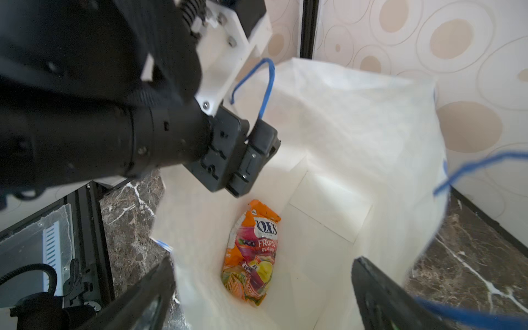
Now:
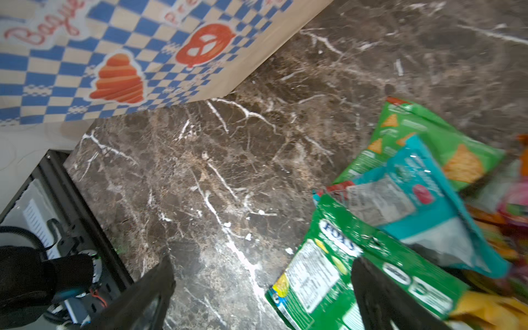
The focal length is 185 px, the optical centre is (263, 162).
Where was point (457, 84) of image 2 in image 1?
[428, 284]
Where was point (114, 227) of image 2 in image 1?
[124, 285]
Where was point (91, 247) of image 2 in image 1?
[97, 298]
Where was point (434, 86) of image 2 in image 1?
[412, 279]
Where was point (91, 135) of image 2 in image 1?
[134, 186]
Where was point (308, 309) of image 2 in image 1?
out of view
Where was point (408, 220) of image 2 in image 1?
out of view
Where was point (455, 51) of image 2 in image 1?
[430, 257]
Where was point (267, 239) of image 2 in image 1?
out of view
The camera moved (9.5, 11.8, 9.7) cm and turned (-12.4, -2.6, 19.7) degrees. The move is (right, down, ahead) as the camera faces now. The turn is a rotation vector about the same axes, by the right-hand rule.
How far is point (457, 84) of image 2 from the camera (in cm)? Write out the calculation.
Match in image 1: (428, 284)
Lens distortion: small, but non-square pixels can throw off triangulation
Depth by eye ≈ 24.7 cm
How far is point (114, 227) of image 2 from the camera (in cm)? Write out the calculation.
Match in image 1: (124, 285)
Lens distortion: small, but non-square pixels can throw off triangulation
Depth by eye ≈ 35.0 cm
